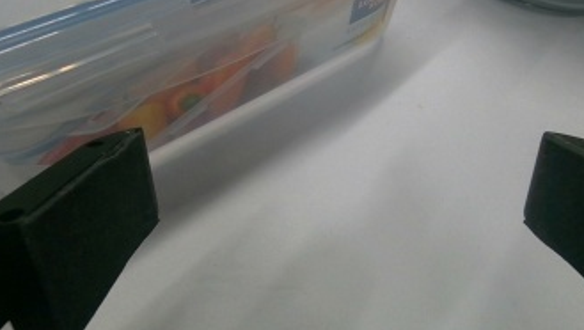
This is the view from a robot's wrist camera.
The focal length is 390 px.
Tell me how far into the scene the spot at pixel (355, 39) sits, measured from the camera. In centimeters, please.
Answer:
Looks like 17.5 cm.
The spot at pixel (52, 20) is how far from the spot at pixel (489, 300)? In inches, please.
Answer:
Just about 5.7 in.
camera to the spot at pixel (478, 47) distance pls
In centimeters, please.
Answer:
Somewhere near 18.9 cm.
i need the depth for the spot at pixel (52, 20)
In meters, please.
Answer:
0.088 m from the camera.
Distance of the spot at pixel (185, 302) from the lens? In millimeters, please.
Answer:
That's 120 mm.
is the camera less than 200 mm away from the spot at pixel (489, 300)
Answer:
yes
